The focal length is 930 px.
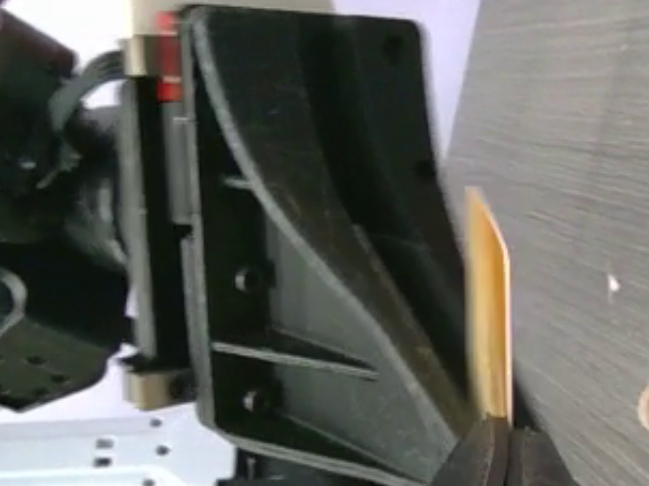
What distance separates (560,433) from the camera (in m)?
0.466

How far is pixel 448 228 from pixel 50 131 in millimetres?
126

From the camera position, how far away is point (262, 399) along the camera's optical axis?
229 millimetres

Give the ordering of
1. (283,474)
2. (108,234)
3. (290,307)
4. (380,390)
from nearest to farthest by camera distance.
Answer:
1. (380,390)
2. (290,307)
3. (108,234)
4. (283,474)

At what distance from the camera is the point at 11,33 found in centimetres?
28.3

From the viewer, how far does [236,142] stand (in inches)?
8.24

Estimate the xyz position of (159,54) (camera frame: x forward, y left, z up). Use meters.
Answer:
(0.226, 0.035, 0.042)

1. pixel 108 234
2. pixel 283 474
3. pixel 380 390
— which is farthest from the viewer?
pixel 283 474

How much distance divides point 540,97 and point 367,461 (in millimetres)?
413

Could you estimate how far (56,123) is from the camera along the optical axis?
0.284 metres

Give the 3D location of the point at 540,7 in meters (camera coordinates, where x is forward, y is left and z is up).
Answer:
(0.599, -0.140, 0.152)

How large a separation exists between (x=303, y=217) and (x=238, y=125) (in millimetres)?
24

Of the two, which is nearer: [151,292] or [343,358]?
[343,358]

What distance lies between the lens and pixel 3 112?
0.913ft

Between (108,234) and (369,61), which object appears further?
(108,234)

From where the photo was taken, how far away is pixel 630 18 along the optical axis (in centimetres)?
46.9

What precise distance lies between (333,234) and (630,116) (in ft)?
0.961

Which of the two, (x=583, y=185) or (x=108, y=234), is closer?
(x=108, y=234)

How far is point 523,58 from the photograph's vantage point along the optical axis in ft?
2.008

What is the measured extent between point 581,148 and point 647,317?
132 millimetres

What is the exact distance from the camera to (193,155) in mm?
220

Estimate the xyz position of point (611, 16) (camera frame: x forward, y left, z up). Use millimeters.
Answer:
(491, -154, 122)
